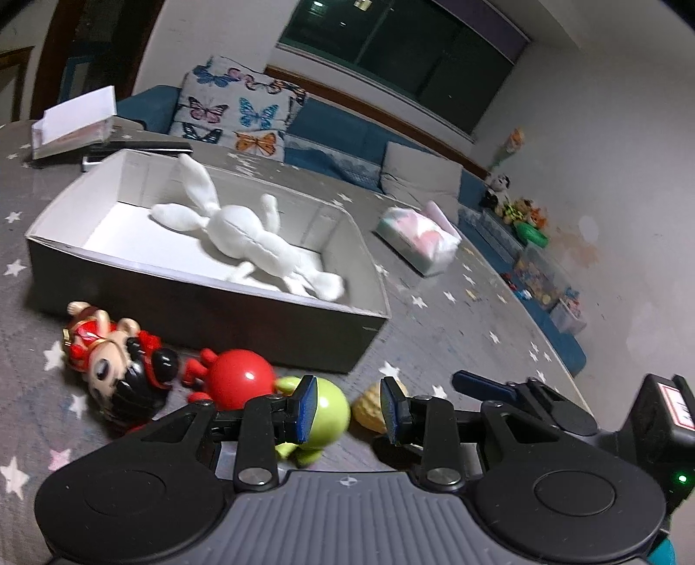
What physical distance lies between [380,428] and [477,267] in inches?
21.45

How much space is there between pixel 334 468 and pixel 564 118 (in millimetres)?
2858

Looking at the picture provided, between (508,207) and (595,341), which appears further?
(508,207)

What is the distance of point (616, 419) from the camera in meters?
1.368

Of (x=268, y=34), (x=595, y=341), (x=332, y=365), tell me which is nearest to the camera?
(x=332, y=365)

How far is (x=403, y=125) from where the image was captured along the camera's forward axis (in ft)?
7.313

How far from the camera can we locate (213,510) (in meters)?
0.047

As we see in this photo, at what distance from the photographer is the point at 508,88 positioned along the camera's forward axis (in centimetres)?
233.7

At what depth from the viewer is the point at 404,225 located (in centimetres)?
50.6

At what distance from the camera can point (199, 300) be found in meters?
0.190

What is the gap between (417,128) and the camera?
2325 mm

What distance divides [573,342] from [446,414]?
209.6cm

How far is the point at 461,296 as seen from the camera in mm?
522

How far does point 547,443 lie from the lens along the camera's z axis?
0.065m

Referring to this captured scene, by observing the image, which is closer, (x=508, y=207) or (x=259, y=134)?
(x=259, y=134)

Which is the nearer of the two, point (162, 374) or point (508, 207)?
point (162, 374)

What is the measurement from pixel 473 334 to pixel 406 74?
2760 mm

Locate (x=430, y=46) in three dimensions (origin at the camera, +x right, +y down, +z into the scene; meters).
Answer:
(0.697, -2.254, 2.087)

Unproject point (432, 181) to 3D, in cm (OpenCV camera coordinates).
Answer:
(54.7, -82.3, 200.2)

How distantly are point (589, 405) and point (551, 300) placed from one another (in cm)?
73.6

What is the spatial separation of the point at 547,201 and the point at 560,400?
94.20 inches

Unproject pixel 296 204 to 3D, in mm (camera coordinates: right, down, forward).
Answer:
(-63, -115, 358)

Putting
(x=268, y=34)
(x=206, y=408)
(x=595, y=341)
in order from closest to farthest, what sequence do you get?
(x=206, y=408) → (x=268, y=34) → (x=595, y=341)
